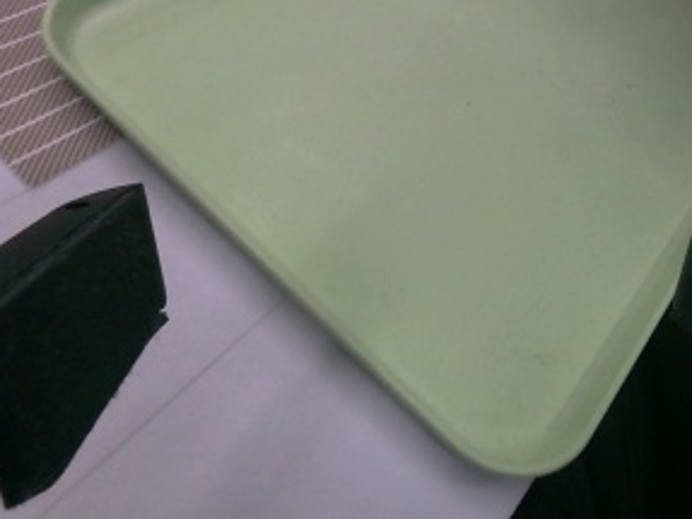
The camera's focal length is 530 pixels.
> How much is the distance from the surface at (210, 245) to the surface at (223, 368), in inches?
Estimated: 1.8 in.
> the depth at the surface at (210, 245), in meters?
Around 0.196 m.
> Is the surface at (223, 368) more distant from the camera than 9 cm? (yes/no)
yes
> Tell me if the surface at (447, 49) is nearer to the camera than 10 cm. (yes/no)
no
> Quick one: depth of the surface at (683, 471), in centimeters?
Depth: 19.8 cm.
